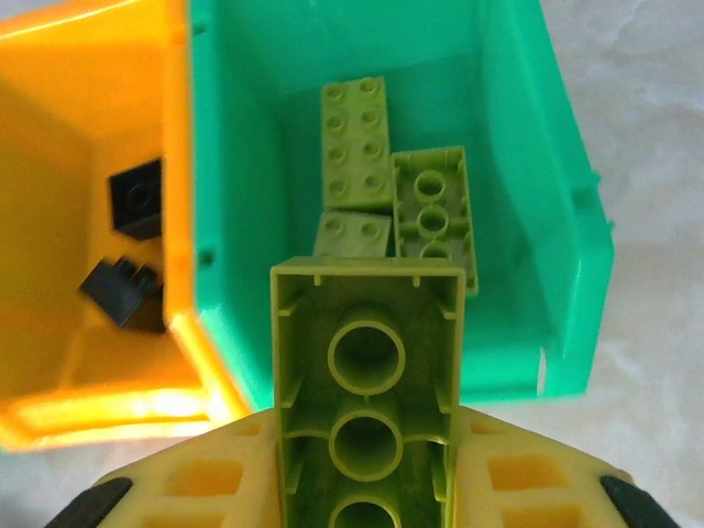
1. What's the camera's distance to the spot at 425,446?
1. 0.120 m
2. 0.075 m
2
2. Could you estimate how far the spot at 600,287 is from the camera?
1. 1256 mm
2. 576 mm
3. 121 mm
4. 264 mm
3
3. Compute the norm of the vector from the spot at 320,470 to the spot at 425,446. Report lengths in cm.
2.1 cm.
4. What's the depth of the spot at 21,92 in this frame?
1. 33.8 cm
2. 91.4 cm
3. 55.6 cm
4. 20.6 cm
4
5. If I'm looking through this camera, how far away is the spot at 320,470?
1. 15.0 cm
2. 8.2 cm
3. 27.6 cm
2
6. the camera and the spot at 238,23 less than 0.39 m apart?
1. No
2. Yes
2
